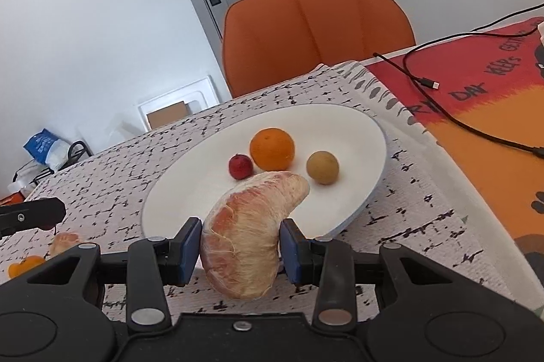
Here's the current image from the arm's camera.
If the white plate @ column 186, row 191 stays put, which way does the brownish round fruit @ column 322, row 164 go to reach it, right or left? Left.
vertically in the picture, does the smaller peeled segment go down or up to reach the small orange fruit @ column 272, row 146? Up.
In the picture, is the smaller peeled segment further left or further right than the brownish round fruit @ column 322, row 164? Left.
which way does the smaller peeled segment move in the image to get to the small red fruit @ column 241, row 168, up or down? Up.
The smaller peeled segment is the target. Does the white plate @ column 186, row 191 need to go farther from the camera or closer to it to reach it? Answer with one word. Closer.
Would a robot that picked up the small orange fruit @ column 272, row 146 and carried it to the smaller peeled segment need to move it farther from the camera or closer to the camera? Closer.
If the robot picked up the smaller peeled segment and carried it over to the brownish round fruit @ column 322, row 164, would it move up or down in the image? Up.
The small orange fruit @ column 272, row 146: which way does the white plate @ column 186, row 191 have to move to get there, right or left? Right.
